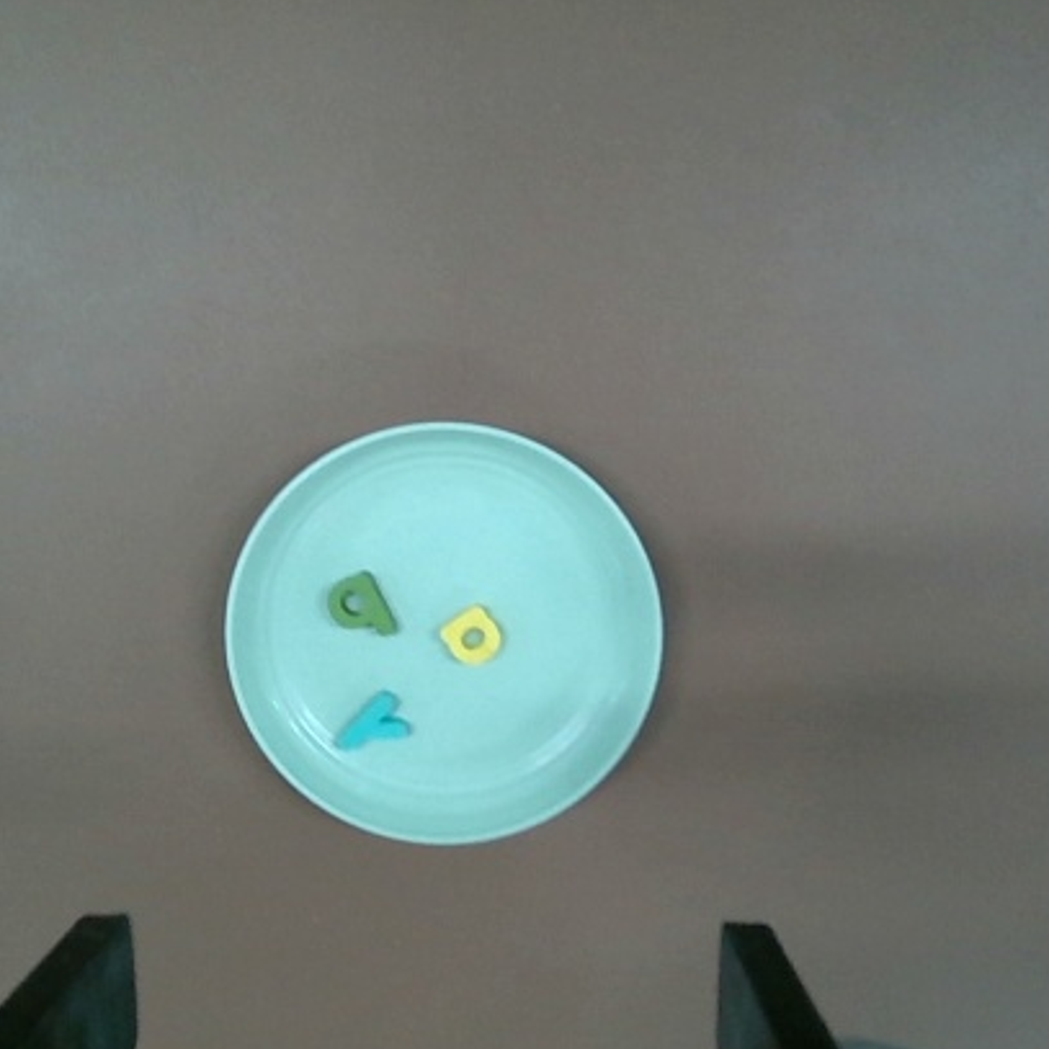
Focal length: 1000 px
1. With the gripper opened to 9 centimetres, will the blue plate seen at column 429, row 746 fit between the fingers? Return a boolean.
false
2. Estimate the camera's range to the blue plate seen at column 429, row 746.
48.7 centimetres
